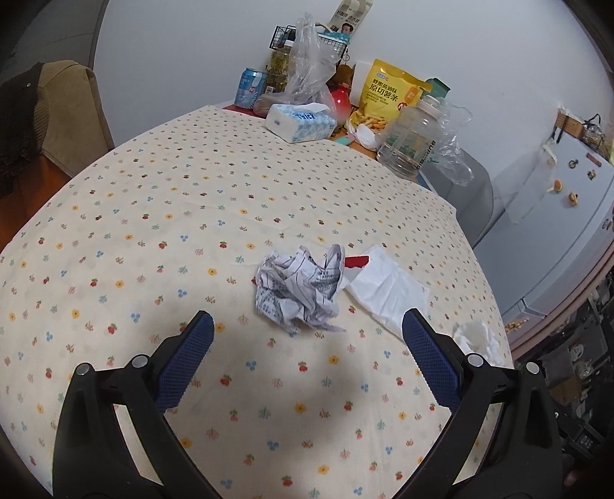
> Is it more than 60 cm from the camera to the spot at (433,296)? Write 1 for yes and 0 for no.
0
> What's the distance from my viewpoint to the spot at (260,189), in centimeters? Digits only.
29.0
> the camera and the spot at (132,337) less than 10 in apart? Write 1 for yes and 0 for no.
1
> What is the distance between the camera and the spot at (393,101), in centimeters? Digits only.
61.8
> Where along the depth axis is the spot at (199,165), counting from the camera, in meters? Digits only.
0.284
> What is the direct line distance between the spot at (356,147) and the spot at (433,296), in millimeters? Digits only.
483
